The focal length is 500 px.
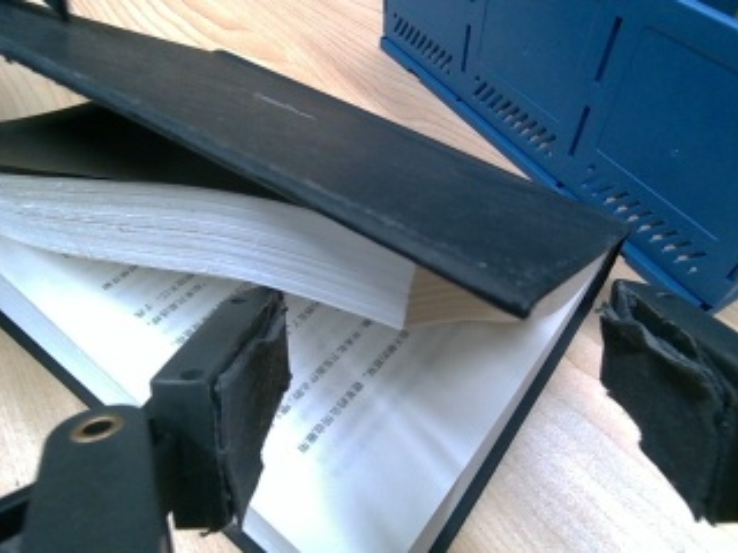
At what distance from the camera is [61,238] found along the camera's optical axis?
0.539 feet

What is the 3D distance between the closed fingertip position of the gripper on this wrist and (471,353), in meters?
0.050

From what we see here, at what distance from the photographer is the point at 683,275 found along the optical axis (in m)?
0.188

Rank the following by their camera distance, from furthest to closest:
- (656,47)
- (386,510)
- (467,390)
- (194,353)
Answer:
(656,47), (467,390), (386,510), (194,353)

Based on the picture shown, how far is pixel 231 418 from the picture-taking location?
2.79 inches

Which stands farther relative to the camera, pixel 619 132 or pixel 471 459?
pixel 619 132

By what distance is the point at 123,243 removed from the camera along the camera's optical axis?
154 millimetres

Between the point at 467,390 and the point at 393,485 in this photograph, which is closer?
the point at 393,485

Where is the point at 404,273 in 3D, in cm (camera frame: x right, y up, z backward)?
(0.8, 0.1, -10.9)

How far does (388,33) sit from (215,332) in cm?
28.8

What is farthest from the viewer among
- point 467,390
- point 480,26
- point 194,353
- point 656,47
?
point 480,26

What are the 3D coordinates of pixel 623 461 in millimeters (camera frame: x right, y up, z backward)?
(82, -60, -155)

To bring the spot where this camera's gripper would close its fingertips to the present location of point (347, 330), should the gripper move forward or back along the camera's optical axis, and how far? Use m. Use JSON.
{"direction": "forward", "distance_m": 0.051}

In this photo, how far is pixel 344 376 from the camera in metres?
0.145

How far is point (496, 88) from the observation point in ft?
0.800

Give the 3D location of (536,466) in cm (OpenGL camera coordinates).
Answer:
(5.3, -6.1, -15.6)

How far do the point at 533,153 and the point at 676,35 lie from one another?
0.286 feet

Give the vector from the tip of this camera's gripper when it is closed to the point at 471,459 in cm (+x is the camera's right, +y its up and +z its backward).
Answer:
(0.9, -3.9, -1.2)

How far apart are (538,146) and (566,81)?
0.037m

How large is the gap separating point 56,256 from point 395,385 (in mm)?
130

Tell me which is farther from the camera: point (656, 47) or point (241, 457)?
point (656, 47)

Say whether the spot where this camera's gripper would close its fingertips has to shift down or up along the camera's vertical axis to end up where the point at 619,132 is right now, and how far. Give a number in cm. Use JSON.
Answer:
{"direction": "up", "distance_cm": 6.3}

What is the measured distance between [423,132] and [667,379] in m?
0.211

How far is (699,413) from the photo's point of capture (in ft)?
0.230

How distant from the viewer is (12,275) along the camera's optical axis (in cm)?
17.9

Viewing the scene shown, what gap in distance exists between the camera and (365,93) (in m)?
0.291

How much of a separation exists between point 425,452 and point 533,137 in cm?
17.0
